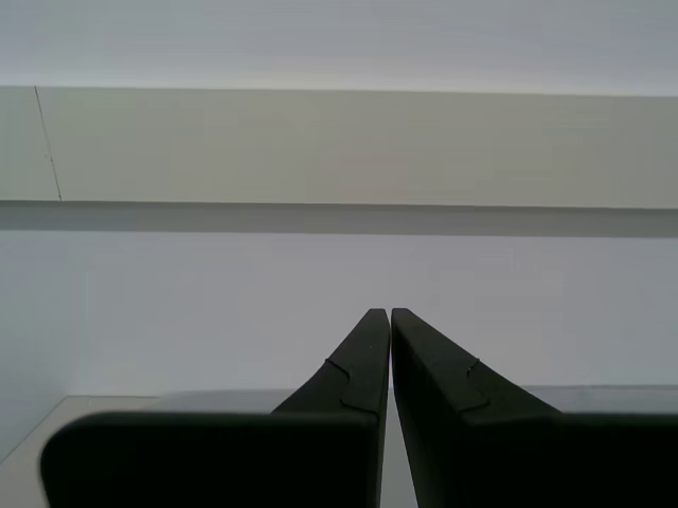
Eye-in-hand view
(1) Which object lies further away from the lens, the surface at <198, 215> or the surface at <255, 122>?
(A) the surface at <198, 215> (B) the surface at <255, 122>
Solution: A
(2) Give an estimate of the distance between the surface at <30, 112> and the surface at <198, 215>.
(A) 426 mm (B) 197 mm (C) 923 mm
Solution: B
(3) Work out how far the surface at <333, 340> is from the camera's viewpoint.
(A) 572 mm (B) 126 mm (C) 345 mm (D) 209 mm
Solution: A
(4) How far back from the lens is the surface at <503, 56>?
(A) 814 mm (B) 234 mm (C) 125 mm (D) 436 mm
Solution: D
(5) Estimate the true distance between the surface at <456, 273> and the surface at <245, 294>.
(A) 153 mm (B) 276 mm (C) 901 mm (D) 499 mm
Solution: B
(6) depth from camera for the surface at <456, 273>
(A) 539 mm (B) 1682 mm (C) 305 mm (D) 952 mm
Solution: A
